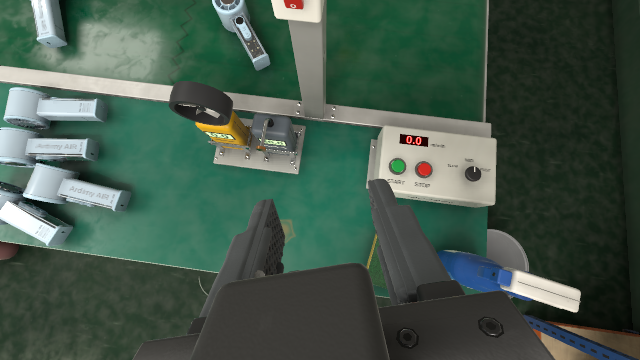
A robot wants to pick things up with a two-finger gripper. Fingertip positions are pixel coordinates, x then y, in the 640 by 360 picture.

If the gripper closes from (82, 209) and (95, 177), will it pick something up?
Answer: Yes

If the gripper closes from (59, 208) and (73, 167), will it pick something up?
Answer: Yes

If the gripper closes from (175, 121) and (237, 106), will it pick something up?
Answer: No

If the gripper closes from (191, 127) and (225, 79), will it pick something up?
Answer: Yes

